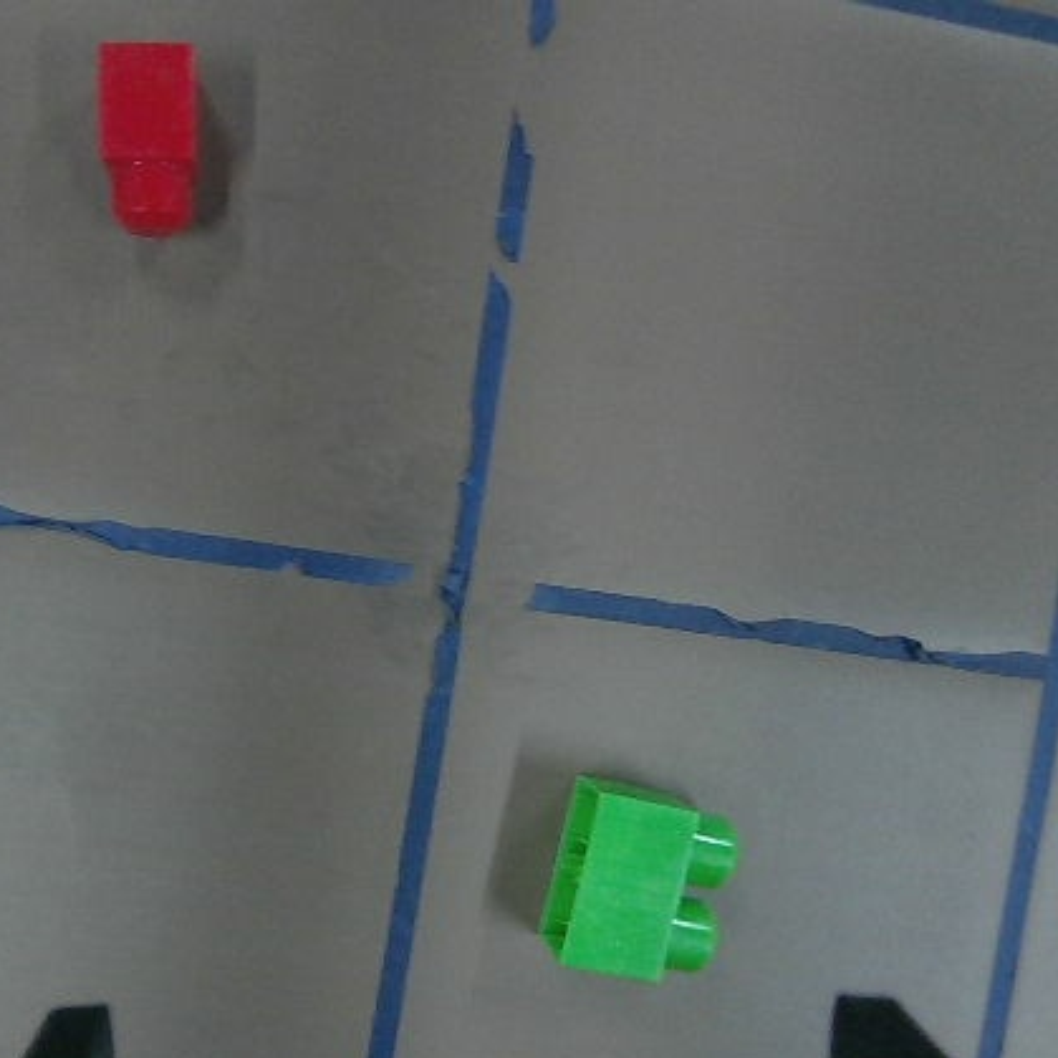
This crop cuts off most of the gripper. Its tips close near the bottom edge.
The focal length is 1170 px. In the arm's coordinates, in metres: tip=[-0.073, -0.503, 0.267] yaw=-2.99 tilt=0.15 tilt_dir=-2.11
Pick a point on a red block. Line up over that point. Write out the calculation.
Red block: pixel (147, 77)
Spot straight below the gripper: (344, 766)
Error right in the image ≈ -0.063 m
Error up in the image ≈ 0.231 m
Image right, in the arm's axes = (cos(yaw), sin(yaw)) = (cos(-2.99), sin(-2.99)) = (-0.989, -0.151)
Image up, in the arm's axes = (-sin(yaw), cos(yaw)) = (0.151, -0.989)
Move = error right × image right + error up × image up = -0.063 × (-0.989, -0.151) + 0.231 × (0.151, -0.989) = (0.097, -0.219) m
New position = tip + move = (-0.073, -0.503) + (0.097, -0.219) = (0.024, -0.722) m
Distance to move = √(0.097² + (-0.219)²) = 0.240 m
Lined up before the move (within 0.02 m)? 0.240 ≥ 0.02, so no
